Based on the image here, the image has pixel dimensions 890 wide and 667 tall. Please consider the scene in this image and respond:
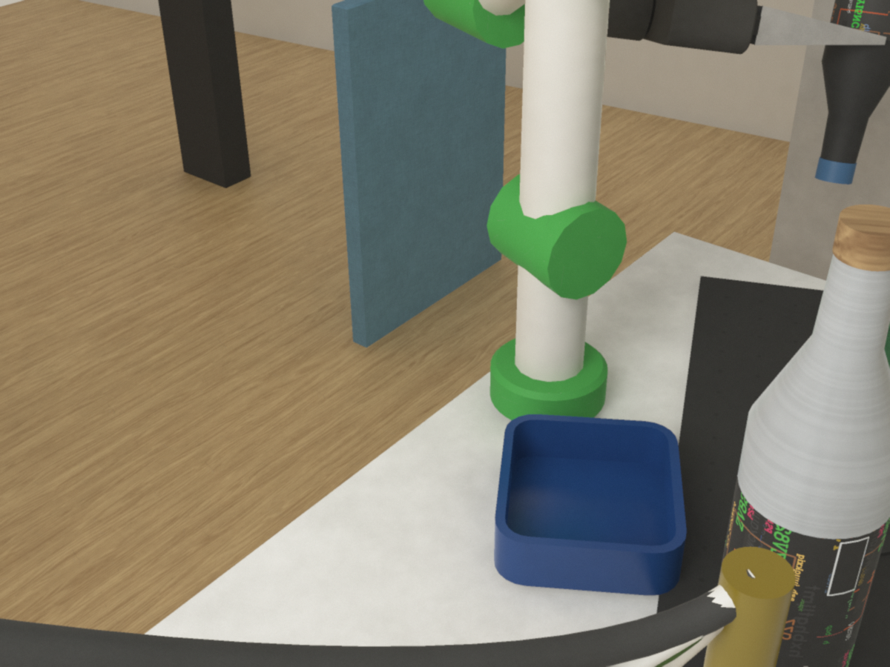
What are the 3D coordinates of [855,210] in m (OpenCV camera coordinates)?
(0.180, -0.054, 0.483)

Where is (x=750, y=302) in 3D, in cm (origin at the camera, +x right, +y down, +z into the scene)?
(27.5, -2.8, 99.4)

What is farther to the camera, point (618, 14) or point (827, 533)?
point (618, 14)

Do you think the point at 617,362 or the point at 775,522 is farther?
the point at 617,362

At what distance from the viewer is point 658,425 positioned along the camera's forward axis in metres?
0.784

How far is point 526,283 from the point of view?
31.62 inches

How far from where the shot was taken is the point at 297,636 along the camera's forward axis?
2.218 feet

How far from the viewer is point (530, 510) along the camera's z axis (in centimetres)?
76.1

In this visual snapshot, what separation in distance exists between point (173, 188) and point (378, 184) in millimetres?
1140

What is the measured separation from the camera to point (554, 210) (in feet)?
2.491

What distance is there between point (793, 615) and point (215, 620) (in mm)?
346

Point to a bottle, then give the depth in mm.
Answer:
[826, 452], 506 mm

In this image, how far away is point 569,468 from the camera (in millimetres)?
797

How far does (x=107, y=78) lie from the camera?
4.138m

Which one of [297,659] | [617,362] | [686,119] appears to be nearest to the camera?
[297,659]

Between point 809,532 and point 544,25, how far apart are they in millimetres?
352

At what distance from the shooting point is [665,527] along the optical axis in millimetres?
745

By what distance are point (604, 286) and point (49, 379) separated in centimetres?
181.9
